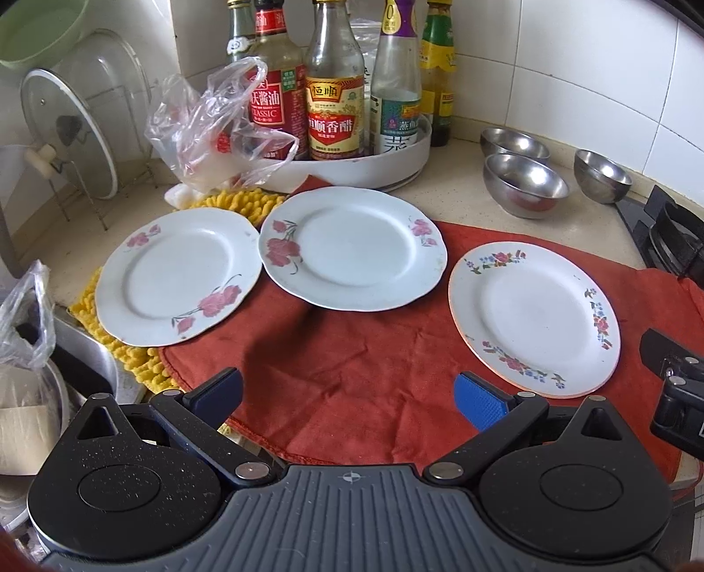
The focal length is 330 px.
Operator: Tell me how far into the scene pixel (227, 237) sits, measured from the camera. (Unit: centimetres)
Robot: 31.2 cm
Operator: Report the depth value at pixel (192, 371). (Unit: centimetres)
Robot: 21.5 cm
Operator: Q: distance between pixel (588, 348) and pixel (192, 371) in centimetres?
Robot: 32.2 cm
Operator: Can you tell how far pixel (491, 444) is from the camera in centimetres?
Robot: 6.8 cm
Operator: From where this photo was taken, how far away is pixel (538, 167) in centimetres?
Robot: 37.3 cm
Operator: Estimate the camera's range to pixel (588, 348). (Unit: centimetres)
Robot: 22.9 cm
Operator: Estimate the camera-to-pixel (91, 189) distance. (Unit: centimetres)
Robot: 41.4 cm
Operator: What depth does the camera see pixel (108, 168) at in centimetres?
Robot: 36.7 cm
